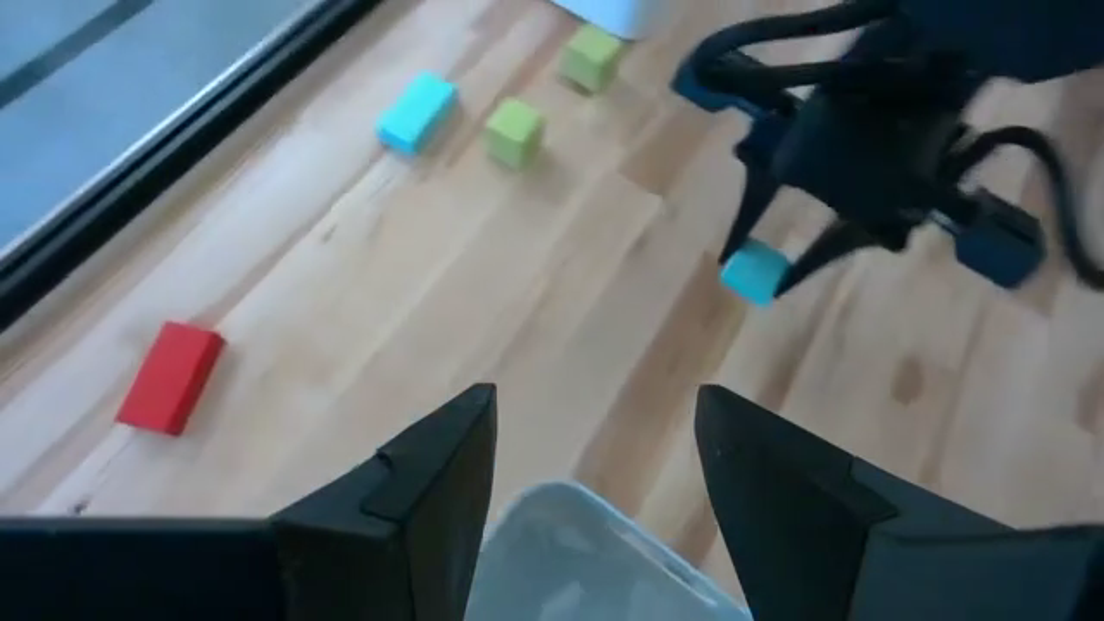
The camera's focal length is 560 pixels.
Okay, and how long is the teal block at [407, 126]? close to 5.9 centimetres
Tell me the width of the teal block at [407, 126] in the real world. Looks like 3.2 centimetres.
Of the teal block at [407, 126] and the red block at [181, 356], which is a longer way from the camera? Farther: the teal block
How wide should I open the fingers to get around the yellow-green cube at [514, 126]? I'd put it at 3.7 centimetres.
